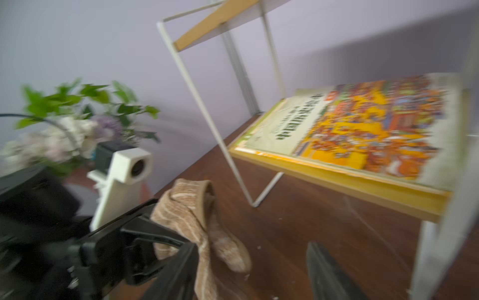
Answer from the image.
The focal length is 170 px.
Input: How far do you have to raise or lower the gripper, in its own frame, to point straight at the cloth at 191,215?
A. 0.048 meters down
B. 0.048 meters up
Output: A. 0.048 meters down
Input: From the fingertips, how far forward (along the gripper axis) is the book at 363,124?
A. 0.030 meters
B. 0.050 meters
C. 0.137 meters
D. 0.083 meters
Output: C. 0.137 meters
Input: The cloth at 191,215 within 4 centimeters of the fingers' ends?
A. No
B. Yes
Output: A. No
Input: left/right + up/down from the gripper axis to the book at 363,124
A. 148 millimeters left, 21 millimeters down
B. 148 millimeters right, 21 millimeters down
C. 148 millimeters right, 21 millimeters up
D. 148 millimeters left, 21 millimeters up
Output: C. 148 millimeters right, 21 millimeters up
